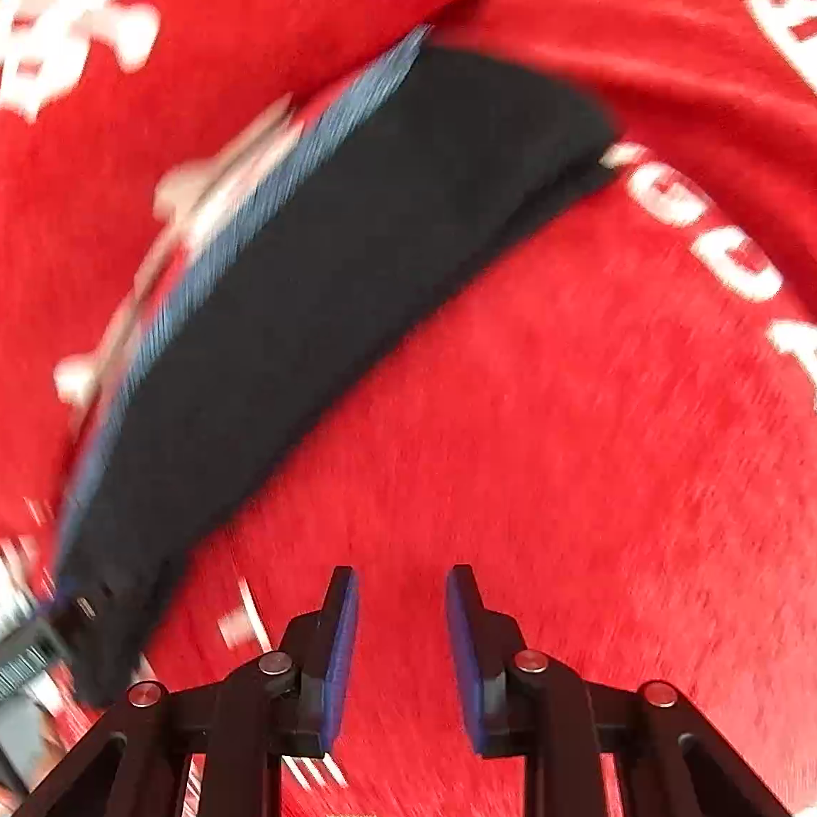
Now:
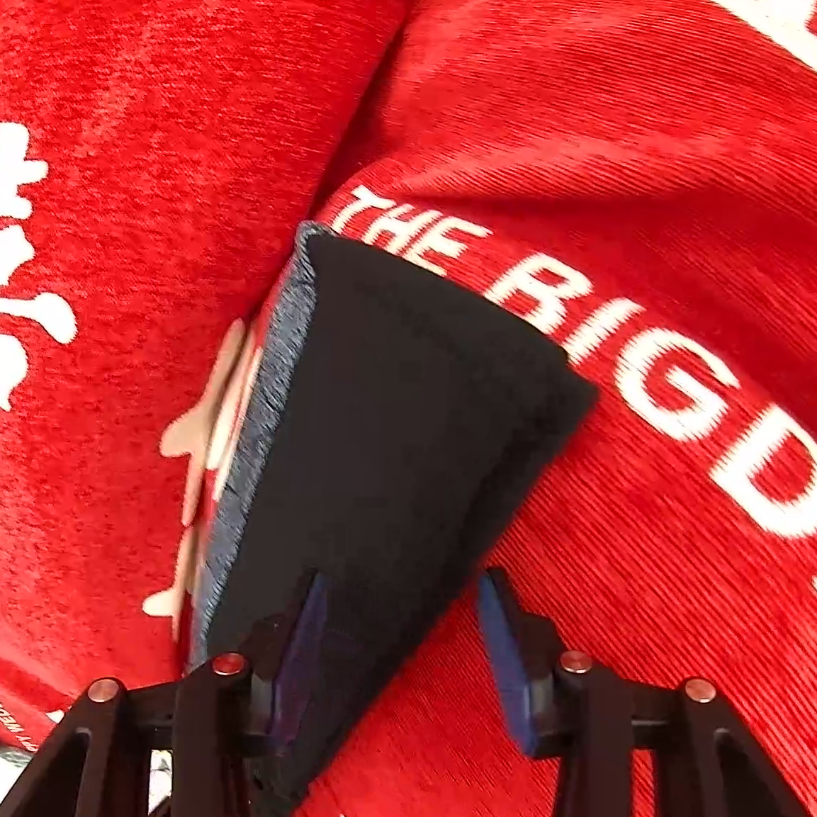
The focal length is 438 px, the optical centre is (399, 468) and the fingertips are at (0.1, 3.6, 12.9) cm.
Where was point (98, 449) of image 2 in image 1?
[97, 178]
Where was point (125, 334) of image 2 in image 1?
[188, 70]
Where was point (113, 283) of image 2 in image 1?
[210, 18]
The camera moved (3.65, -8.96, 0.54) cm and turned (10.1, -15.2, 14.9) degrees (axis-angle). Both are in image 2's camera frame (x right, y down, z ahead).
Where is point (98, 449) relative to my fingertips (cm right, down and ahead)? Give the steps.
Same point in image 1: (97, 178)
Lens distortion: too large to triangulate
Estimated depth ~ 25.7 cm
Right of the camera ~ -21.3 cm
Down from the camera ~ -1.3 cm
Offset = (right, down, depth) - fingertips = (-21.3, -1.3, 25.7) - (0.1, 3.6, 12.9) = (-21.4, -4.9, 12.8) cm
Would the fingertips close on that exact spot? no
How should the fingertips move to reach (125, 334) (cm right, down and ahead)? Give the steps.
Same point in image 1: (188, 70)
Lens distortion: too large to triangulate
Estimated depth ~ 21.4 cm
Right of the camera ~ -16.3 cm
Down from the camera ~ -7.9 cm
Offset = (right, down, depth) - fingertips = (-16.3, -7.9, 21.4) - (0.1, 3.6, 12.9) = (-16.4, -11.5, 8.5) cm
Would the fingertips close on that exact spot? no
